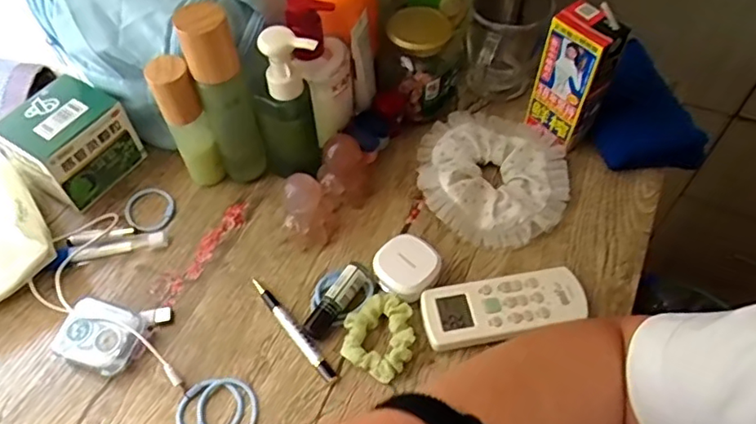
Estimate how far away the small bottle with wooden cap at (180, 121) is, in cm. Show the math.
Edge pixels: (159, 55), (211, 186)
Physical size across the view: about 12.5 cm
Size in the image = sqrt((211 - 159)^2 + (186 - 55)^2) = 141 px
Focal length: about 570 px
Distance = focal length * physical size / size in the image = 570 * 12.5 / 141 = 50.5 cm
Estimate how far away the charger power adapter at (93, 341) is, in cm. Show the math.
Edge pixels: (65, 317), (133, 355)
Physical size across the view: about 6.2 cm
Size in the image = sqrt((133 - 65)^2 + (355 - 317)^2) = 78 px
Distance = focal length * physical size / size in the image = 570 * 6.2 / 78 = 45.3 cm
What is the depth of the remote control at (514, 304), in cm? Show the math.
Edge pixels: (422, 322), (585, 292)
Physical size across the view: about 13.3 cm
Size in the image = sqrt((585 - 422)^2 + (322 - 292)^2) = 166 px
Distance = focal length * physical size / size in the image = 570 * 13.3 / 166 = 45.7 cm
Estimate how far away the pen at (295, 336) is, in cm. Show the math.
Edge pixels: (253, 278), (334, 381)
Physical size across the view: about 10.6 cm
Size in the image = sqrt((334 - 253)^2 + (381 - 278)^2) = 131 px
Distance = focal length * physical size / size in the image = 570 * 10.6 / 131 = 46.1 cm
